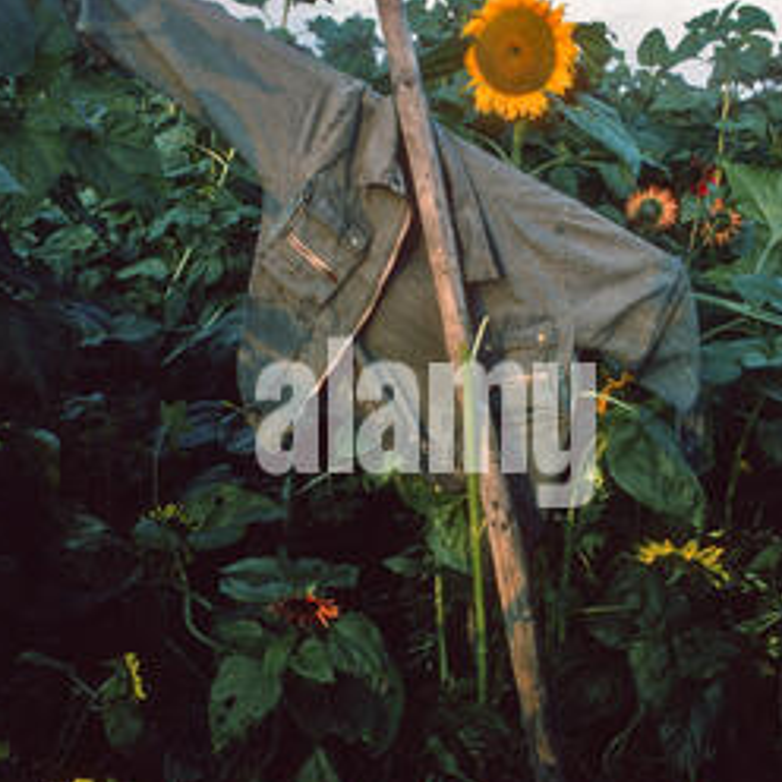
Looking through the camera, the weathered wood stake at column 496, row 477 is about 1.61 meters away.
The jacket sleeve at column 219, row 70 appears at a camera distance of 1.71 meters.
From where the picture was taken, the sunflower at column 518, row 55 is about 1.86 meters away.
